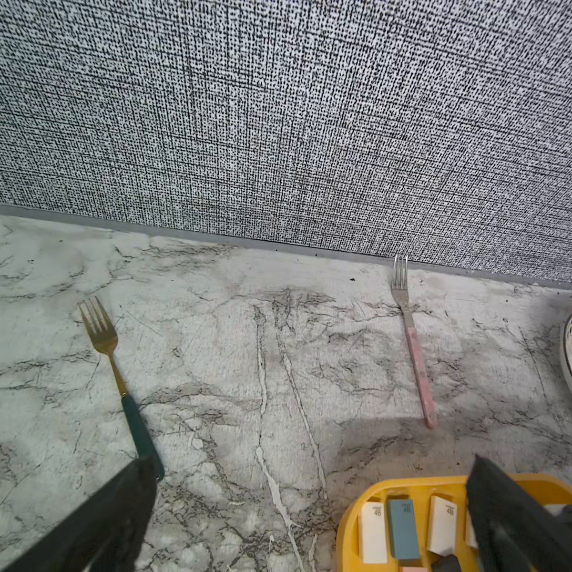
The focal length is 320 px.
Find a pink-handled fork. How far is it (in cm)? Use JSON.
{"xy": [418, 366], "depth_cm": 39.0}
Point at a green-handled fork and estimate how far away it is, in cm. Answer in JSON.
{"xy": [133, 421], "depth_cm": 30.4}
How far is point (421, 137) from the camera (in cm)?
35.8
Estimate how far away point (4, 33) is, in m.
0.28
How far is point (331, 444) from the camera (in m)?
0.33
